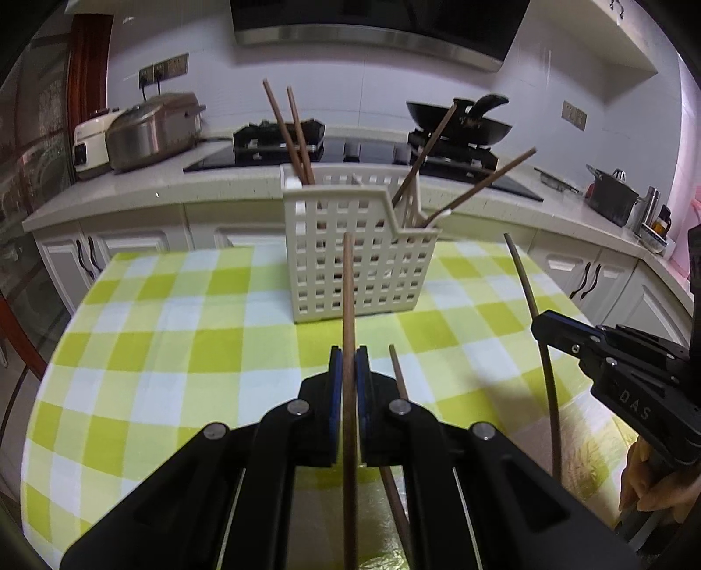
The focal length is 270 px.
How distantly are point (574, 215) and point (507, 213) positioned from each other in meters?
0.263

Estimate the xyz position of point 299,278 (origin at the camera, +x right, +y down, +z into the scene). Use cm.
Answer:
(-4.6, -1.0, 24.6)

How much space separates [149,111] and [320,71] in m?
0.576

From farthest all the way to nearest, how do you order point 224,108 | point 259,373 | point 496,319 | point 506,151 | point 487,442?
point 506,151 > point 224,108 > point 496,319 > point 259,373 > point 487,442

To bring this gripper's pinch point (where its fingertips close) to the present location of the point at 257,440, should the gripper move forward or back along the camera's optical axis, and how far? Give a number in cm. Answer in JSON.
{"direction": "back", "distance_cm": 6.7}

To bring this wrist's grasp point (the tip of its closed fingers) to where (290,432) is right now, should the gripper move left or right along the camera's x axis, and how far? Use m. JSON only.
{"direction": "left", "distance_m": 0.017}

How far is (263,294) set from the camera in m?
0.315

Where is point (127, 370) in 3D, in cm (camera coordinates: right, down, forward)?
(-23.4, 8.5, 20.3)

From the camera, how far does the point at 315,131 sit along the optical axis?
554 mm

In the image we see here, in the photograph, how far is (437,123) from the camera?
54.1 cm

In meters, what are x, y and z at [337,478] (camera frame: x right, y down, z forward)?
(-0.009, 0.138, 0.163)

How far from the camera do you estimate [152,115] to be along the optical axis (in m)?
0.466

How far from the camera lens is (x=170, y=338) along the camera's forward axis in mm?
246

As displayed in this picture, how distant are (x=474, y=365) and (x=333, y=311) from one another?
160 mm

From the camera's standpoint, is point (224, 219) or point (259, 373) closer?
point (259, 373)

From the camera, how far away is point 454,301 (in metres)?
0.333

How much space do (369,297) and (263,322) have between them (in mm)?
117

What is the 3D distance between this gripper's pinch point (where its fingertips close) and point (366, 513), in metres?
0.123

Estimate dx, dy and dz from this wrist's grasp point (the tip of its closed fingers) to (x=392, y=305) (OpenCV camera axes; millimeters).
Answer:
(48, -16, 168)

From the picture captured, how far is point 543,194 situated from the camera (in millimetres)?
571

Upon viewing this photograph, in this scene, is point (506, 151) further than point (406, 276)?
Yes

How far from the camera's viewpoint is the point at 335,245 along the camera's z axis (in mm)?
233

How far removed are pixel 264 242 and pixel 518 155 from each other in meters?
1.074

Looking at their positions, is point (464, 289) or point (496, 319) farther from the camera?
point (464, 289)

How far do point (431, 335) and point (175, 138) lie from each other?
83.5cm

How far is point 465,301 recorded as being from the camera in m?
0.336

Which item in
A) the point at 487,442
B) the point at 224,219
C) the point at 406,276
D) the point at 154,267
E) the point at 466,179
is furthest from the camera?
the point at 466,179
